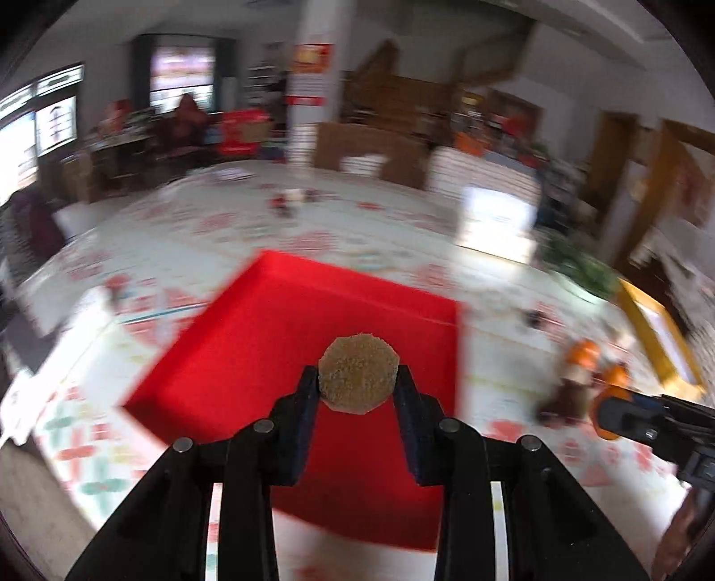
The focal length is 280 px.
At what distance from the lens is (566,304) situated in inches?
15.06

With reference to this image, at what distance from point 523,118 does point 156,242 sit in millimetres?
3479

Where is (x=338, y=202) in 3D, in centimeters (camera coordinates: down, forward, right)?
(-20.5, 54.4, -3.6)

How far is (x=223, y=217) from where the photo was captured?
1.439 ft

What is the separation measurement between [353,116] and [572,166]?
3.21 m

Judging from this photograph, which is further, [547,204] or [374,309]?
[547,204]

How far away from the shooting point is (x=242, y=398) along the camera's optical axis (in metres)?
0.20

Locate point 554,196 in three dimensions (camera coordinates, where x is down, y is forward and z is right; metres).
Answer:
(-1.508, 2.999, 2.858)

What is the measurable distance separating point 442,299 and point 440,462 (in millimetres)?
229

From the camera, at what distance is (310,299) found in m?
0.30

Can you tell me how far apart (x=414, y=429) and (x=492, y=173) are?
1.01 metres

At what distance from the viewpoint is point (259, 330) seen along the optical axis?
25.5 centimetres

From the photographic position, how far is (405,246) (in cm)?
43.4

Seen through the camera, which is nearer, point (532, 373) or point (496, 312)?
point (532, 373)

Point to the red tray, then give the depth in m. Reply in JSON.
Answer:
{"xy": [250, 358], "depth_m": 0.229}

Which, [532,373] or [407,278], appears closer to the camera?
[532,373]

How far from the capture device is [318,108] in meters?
2.09

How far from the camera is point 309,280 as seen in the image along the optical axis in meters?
0.31
